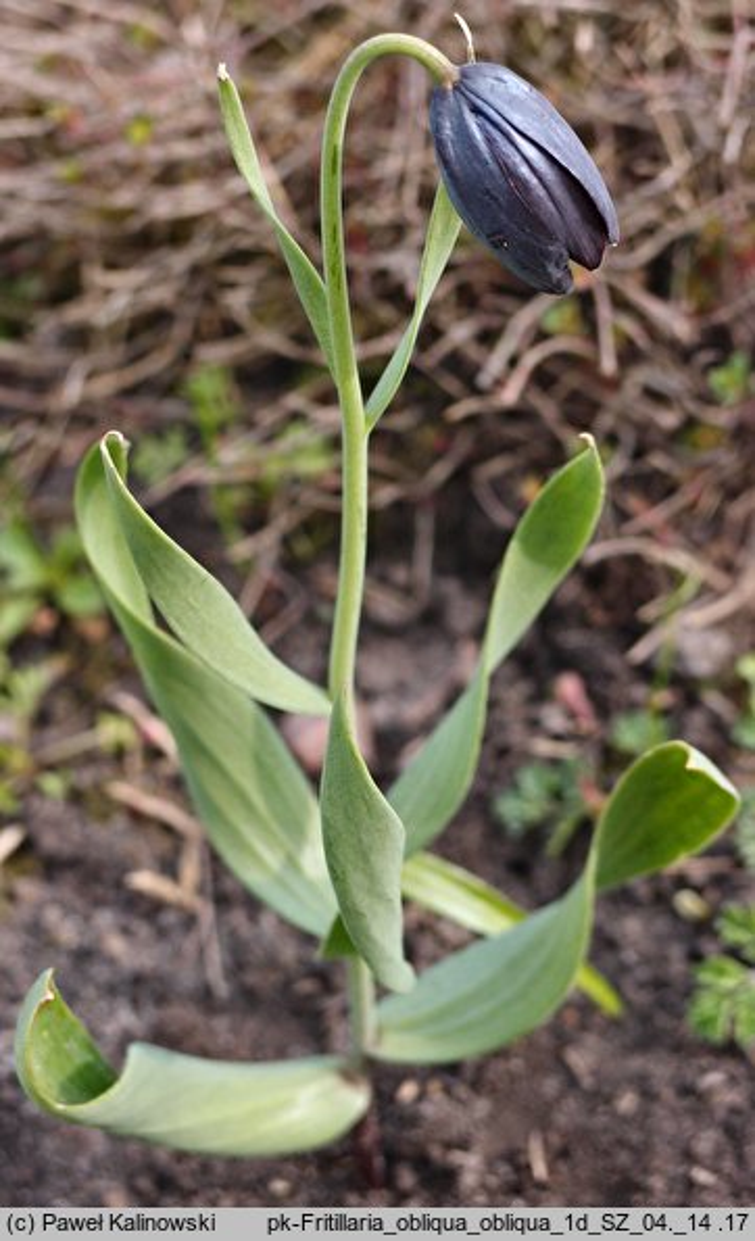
Set the gripper width for the dark purple bell-shaped flower at (520, 176): how wide is it? Answer in inches.
Answer:
Approx. 0.7 inches.
Please, the length of the dark purple bell-shaped flower at (520, 176)? Answer in inches.
Answer:
Approx. 1.2 inches.
Checking: how far is the dark purple bell-shaped flower at (520, 176) from my camera right now? Answer in inches.
Answer:
Approx. 12.9 inches.
i need the depth for the lance-shaped leaf at (217, 739)
Answer in inches.
Answer:
Approx. 16.2 inches.
